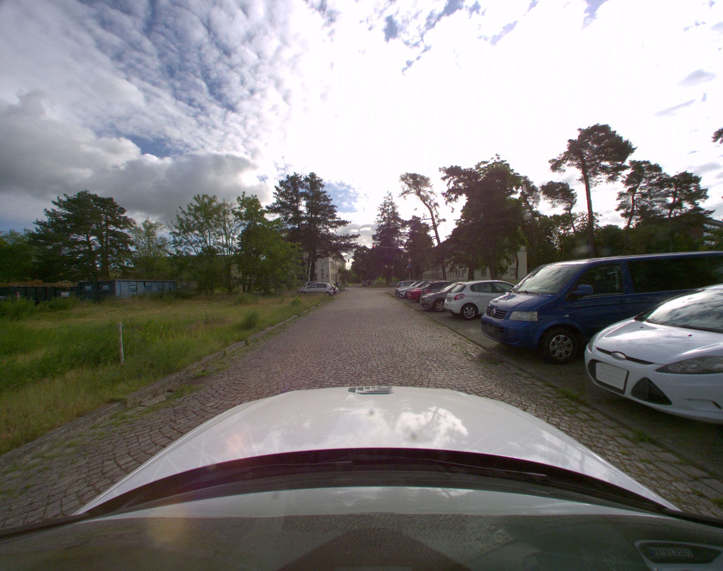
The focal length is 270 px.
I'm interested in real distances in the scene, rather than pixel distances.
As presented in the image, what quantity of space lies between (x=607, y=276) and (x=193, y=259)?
91.1 ft

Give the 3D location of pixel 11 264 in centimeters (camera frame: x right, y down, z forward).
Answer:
(-6575, -353, 5016)

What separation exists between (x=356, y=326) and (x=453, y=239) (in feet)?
74.6

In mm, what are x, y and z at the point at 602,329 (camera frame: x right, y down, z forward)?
(3346, 636, 3834)

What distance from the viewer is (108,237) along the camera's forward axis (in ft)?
163

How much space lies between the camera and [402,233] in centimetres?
7375

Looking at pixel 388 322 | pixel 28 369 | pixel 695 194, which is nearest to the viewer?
pixel 28 369

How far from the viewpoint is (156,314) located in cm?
1435

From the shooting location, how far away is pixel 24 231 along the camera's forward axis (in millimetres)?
49765

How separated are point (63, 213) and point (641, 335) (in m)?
68.8

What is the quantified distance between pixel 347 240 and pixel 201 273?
28689 millimetres

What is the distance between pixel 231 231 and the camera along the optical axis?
25.9 meters

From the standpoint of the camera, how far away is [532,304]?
16.7ft

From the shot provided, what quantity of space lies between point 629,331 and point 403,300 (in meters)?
17.7

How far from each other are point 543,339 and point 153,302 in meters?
24.2

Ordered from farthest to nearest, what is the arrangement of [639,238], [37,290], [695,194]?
[639,238] > [695,194] > [37,290]

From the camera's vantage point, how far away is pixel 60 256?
158 ft

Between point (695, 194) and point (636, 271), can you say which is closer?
point (636, 271)

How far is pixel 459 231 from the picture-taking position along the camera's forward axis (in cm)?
3029

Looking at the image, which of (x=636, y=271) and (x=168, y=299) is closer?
(x=636, y=271)

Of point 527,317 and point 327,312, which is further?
point 327,312

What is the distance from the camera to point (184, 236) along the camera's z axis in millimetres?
25632

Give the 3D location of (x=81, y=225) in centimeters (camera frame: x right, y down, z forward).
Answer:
(-5093, -1022, 4839)
